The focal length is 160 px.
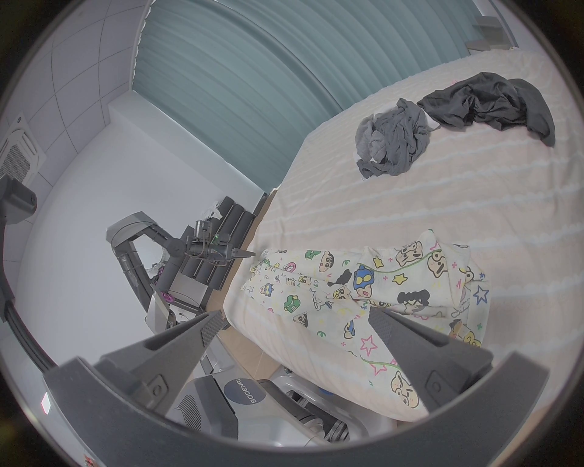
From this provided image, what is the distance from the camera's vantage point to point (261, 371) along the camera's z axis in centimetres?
84.2

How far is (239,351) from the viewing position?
3.559 feet

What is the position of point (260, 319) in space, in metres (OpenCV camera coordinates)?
(-0.090, 0.249, 0.416)

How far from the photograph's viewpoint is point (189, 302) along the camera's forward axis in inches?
72.63

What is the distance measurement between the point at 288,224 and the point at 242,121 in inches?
66.99

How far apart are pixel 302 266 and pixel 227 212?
1.956 meters

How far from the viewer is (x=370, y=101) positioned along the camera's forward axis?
2.410ft

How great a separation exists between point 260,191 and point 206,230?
227.3 cm

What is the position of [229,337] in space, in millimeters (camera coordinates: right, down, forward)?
(-606, 1017, 1302)

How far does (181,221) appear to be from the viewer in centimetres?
177.6

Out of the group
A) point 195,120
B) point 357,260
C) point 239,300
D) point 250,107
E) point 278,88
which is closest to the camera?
point 357,260

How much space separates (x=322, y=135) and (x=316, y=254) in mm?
945

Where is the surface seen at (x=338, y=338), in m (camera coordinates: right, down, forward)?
(0.078, 0.172, 0.223)

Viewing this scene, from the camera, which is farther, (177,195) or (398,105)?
(177,195)

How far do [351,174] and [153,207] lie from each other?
2168mm

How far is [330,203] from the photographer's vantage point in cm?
49.2

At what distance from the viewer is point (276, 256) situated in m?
0.501

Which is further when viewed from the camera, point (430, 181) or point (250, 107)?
point (250, 107)

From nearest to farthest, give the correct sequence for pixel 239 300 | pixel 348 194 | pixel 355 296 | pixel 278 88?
pixel 355 296
pixel 348 194
pixel 239 300
pixel 278 88

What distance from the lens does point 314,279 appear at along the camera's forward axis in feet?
1.053

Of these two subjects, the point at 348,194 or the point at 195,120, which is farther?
the point at 195,120

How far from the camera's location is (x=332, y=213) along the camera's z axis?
1.490 feet

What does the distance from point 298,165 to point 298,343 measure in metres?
0.935
